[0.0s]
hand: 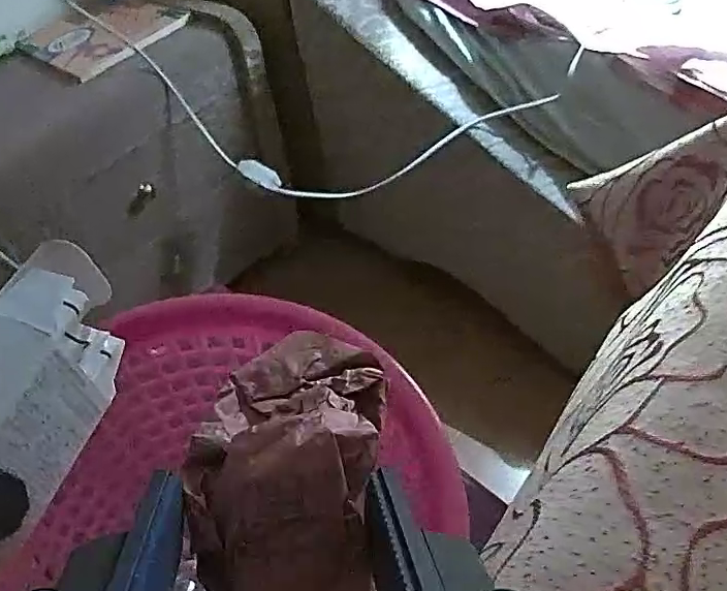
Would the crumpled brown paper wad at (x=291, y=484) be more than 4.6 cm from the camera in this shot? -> Yes
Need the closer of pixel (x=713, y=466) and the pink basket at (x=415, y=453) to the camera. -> Pixel (x=713, y=466)
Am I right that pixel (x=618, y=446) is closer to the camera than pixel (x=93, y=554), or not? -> No
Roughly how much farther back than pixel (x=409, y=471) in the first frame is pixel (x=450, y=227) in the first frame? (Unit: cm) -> 61.1 cm
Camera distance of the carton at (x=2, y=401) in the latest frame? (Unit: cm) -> 15.0 cm
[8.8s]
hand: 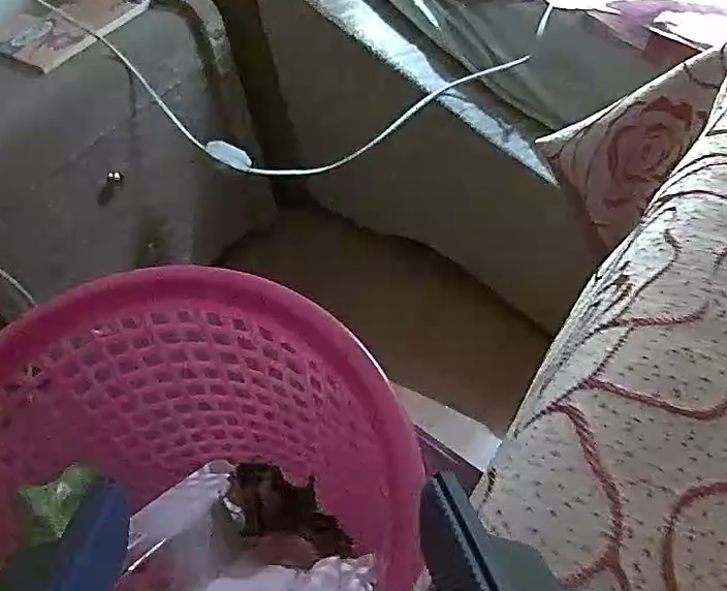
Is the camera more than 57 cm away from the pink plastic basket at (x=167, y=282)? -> No
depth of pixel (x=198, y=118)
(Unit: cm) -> 81.5 cm
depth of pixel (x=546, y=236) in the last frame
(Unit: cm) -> 71.0 cm
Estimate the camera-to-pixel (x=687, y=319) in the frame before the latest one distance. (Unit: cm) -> 17.2 cm
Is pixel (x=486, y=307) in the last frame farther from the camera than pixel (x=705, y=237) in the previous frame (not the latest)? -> Yes
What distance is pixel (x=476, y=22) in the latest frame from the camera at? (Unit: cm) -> 66.1 cm
